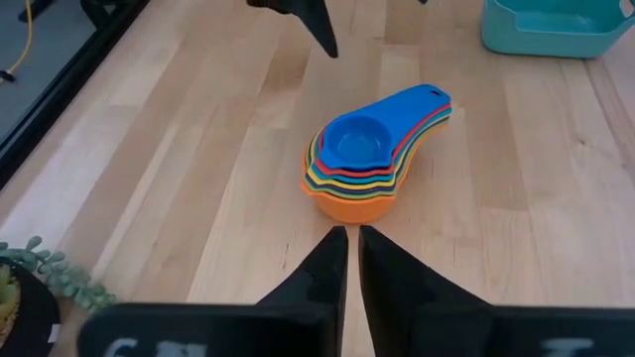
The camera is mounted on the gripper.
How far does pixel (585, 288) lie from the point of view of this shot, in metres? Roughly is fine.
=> It's 0.25 m away.
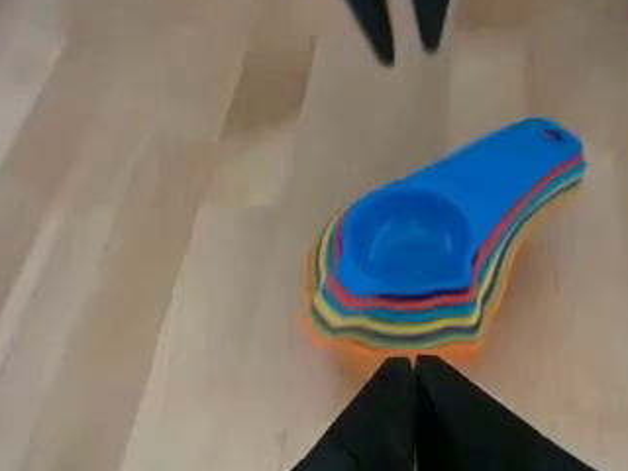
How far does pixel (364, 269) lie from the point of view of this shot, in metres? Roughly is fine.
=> It's 0.25 m away.
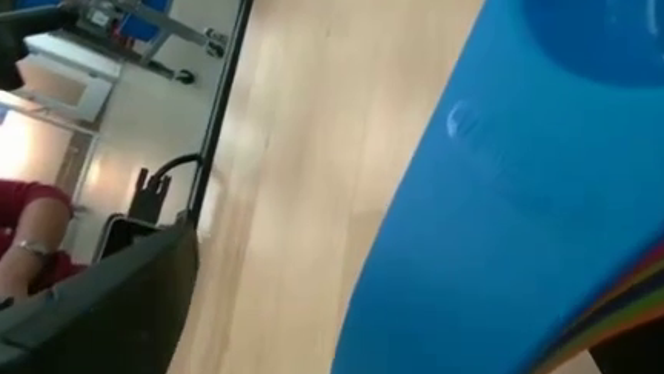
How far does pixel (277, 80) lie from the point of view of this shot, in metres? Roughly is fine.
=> It's 0.33 m away.
